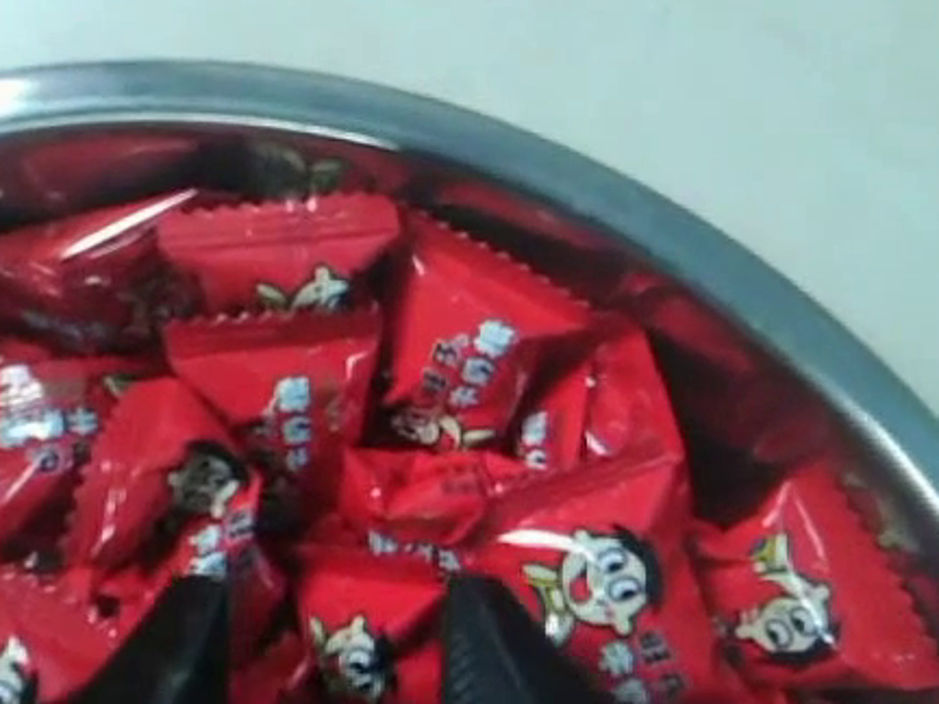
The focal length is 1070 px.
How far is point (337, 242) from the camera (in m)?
0.14
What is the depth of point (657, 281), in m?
0.14
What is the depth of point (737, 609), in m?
0.14
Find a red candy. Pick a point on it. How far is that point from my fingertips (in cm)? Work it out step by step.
Where the fingertips would meet: pixel (337, 651), depth ≈ 12.0 cm
Red candy: pixel (274, 255), depth ≈ 13.6 cm
Ahead = object depth - fingertip depth = 13.6 - 12.0 = 1.6 cm
Right of the fingertips ≈ -0.8 cm
Down from the fingertips ≈ -4.6 cm
Distance = √(ahead² + right² + down²) = √(1.6² + (-0.8)² + (-4.6)²) = 4.9 cm
